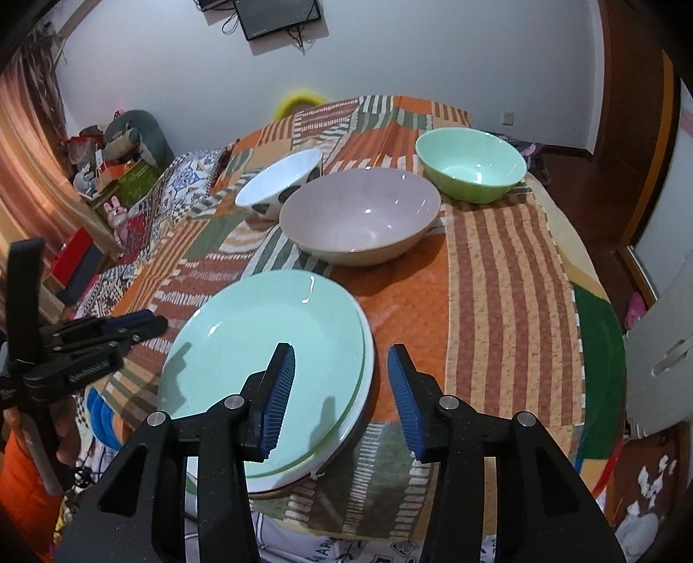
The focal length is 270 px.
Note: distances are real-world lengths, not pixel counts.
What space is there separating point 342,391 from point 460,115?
2.497ft

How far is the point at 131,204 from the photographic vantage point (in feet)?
3.73

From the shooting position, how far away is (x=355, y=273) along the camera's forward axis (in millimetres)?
246

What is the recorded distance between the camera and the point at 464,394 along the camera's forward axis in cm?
15.9

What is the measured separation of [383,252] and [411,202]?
0.09 metres

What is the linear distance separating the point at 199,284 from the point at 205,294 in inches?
1.06

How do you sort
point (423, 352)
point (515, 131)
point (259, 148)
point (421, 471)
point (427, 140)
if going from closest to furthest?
point (421, 471) < point (423, 352) < point (427, 140) < point (259, 148) < point (515, 131)

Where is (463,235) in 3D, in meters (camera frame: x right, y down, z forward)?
(0.121, -0.051, 0.238)

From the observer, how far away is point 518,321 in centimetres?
17.5

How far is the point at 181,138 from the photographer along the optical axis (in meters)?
1.30

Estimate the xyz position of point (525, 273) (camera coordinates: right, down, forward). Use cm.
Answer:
(16.5, -1.3, 19.5)

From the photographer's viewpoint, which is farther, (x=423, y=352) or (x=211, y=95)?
(x=211, y=95)

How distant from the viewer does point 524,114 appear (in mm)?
1130

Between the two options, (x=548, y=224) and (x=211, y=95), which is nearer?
(x=548, y=224)

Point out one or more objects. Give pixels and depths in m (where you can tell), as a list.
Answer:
- worktop (498, 276): 0.201 m
- white plate (346, 426): 0.143 m
- mint plate (268, 346)

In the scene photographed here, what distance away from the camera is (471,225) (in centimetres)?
24.4

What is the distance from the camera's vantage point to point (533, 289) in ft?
0.61

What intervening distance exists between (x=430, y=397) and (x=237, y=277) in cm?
26.4
